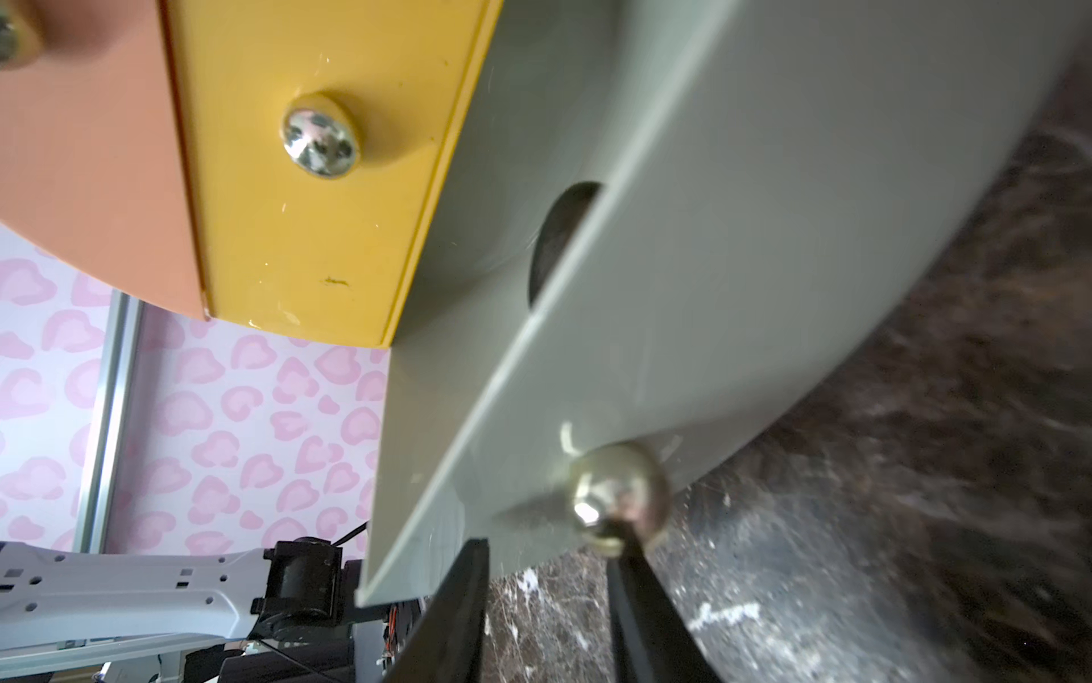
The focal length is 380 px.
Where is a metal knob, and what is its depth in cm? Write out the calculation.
Pixel: (320, 136)
Opposite edges: (299, 167), (343, 107)
Span in the image = sqrt((343 - 299)**2 + (167 - 107)**2) = 74 px
True span ~ 2.2 cm
Distance = focal length * true span / span in the image = 380 * 2.2 / 74 = 11.3 cm
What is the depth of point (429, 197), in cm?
15.2
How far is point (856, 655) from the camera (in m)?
0.094
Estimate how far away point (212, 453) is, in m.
0.644
